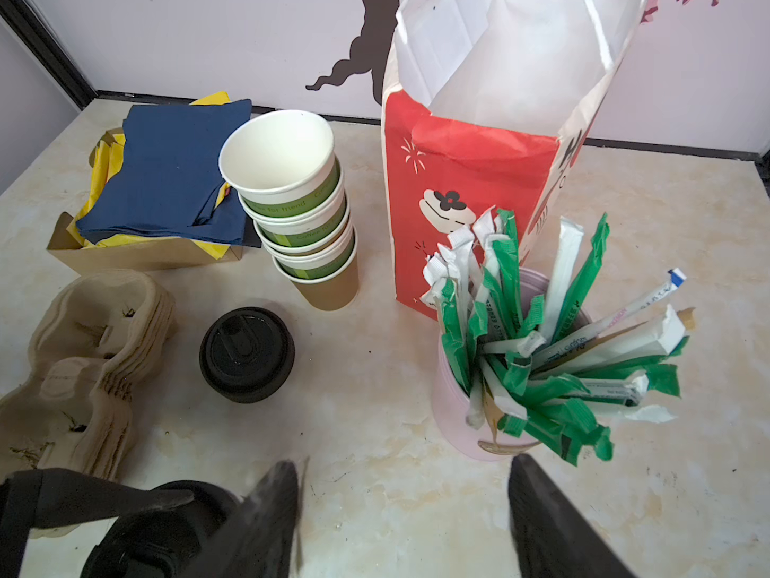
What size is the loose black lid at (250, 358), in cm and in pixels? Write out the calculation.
Real size: about 9.1 cm
Edges: (217, 319), (277, 390)
Size in pixels = sqrt((277 - 217)^2 + (390 - 319)^2) = 93 px
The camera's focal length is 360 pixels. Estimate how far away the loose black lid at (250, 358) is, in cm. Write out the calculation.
Depth = focal length * real size / size in pixels = 360 * 9.1 / 93 = 35.2 cm
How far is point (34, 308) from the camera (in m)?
0.444
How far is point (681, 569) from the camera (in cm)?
29.1
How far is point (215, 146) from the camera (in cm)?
49.0
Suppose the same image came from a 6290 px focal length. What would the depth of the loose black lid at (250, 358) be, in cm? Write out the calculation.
Depth = focal length * real size / size in pixels = 6290 * 9.1 / 93 = 615.5 cm
